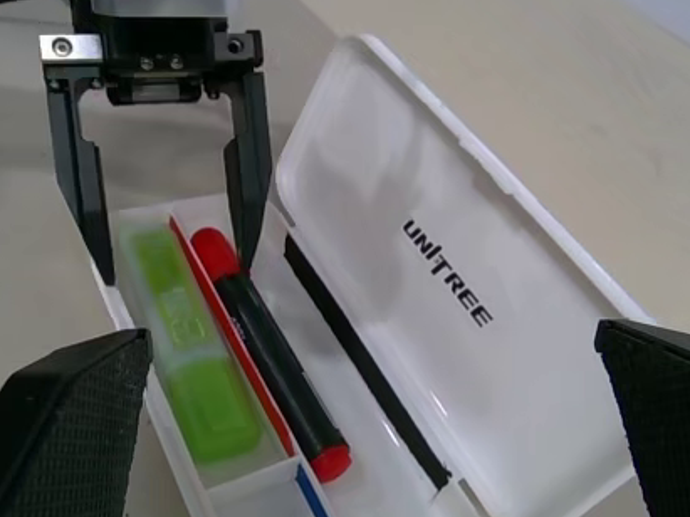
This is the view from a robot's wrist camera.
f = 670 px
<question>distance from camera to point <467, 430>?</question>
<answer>Roughly 0.266 m from the viewpoint.</answer>
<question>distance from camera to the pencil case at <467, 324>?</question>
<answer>Roughly 0.270 m from the viewpoint.</answer>
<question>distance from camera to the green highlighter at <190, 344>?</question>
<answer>Roughly 0.266 m from the viewpoint.</answer>
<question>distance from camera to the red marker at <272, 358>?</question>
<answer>Roughly 0.261 m from the viewpoint.</answer>
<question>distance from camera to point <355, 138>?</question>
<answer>Roughly 0.306 m from the viewpoint.</answer>
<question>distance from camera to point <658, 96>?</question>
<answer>Roughly 0.596 m from the viewpoint.</answer>
